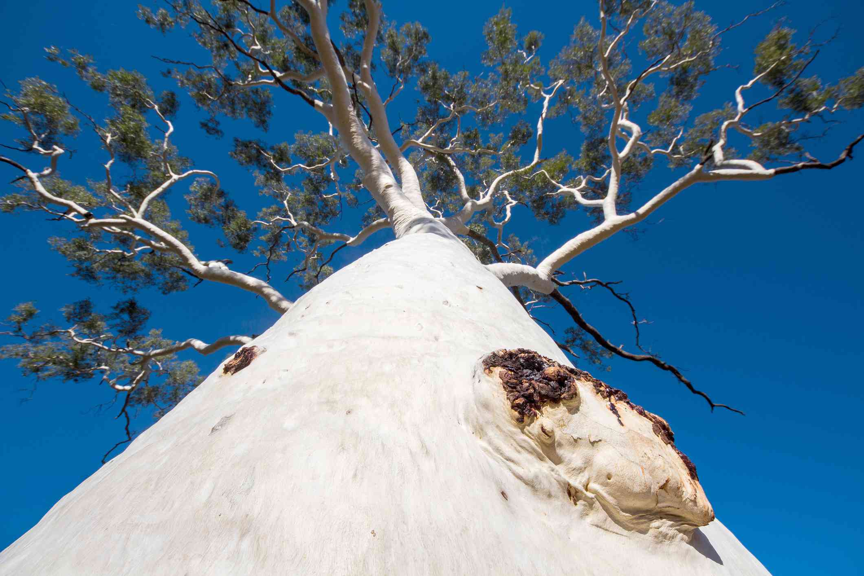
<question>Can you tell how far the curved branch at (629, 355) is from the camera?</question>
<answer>308.4 centimetres</answer>
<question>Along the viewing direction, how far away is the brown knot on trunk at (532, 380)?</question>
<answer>77.1 centimetres</answer>
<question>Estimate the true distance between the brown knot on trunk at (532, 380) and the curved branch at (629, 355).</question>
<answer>266.0 centimetres</answer>
